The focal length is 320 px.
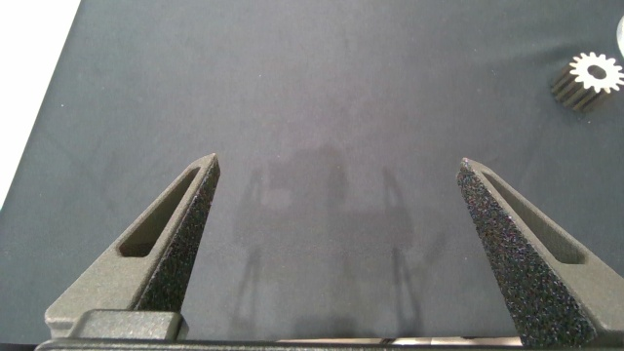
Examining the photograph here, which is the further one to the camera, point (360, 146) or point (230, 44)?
point (230, 44)

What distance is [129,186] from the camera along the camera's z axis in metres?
0.252

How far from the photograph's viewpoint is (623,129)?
26.4 cm

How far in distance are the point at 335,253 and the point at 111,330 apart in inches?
7.22

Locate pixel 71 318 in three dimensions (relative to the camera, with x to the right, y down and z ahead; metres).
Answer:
(-0.047, 0.028, 0.062)

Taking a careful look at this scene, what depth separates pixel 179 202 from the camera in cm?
9.3

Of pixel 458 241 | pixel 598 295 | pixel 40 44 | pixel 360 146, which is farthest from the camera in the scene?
pixel 40 44

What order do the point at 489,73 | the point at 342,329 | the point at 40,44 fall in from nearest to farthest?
the point at 342,329 < the point at 489,73 < the point at 40,44

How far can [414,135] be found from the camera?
0.876 ft

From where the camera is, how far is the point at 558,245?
0.084 meters

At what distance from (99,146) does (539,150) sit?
368 millimetres

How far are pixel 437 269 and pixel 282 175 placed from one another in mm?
136

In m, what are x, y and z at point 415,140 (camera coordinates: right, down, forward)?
(0.087, -0.029, 0.265)

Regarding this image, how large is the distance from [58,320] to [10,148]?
0.295 meters

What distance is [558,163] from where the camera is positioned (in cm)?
25.5

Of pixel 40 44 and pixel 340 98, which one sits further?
pixel 40 44

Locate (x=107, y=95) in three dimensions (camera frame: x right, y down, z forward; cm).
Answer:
(-18.6, -7.3, 28.6)

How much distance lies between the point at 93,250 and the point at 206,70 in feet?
0.582

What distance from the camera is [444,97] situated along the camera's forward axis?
0.281 m

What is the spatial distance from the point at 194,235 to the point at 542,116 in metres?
0.301

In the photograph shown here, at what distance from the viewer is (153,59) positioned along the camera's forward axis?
300 mm

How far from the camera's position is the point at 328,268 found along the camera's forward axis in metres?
0.227

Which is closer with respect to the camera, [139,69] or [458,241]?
[458,241]
